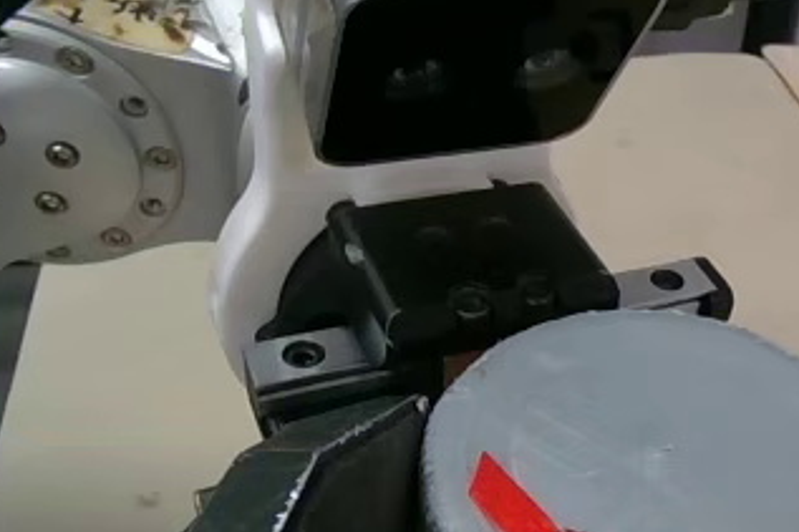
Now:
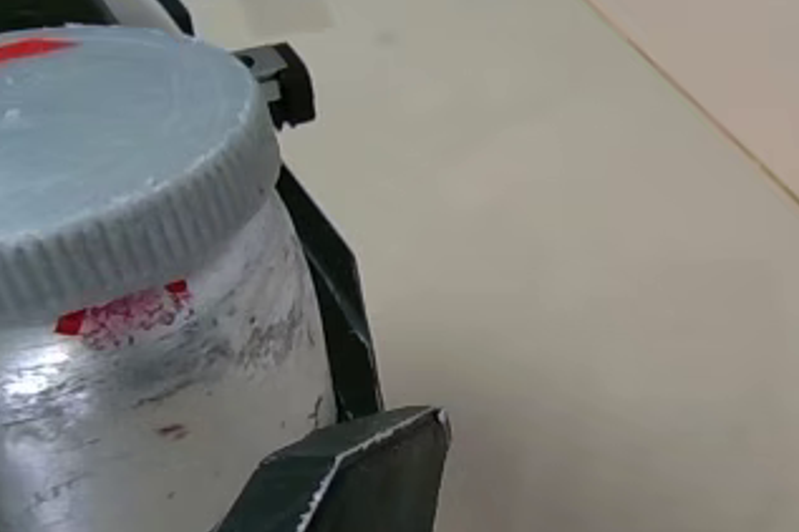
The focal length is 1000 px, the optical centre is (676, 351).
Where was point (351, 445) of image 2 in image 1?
on the gripper
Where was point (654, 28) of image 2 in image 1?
out of view
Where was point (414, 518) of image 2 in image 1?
on the gripper
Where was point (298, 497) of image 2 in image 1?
on the gripper
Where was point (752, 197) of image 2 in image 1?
out of view
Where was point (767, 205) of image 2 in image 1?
out of view
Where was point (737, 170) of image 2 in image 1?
out of view
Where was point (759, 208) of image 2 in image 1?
out of view
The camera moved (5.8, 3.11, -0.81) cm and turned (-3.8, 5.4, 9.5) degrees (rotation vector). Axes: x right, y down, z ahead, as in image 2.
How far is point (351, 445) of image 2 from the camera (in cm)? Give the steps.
Same point in image 1: it moves with the camera, so can't triangulate
Depth by eye ≈ 8.0 cm
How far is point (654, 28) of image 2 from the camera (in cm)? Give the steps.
Same point in image 1: out of view, so can't triangulate
Depth by eye ≈ 55.3 cm
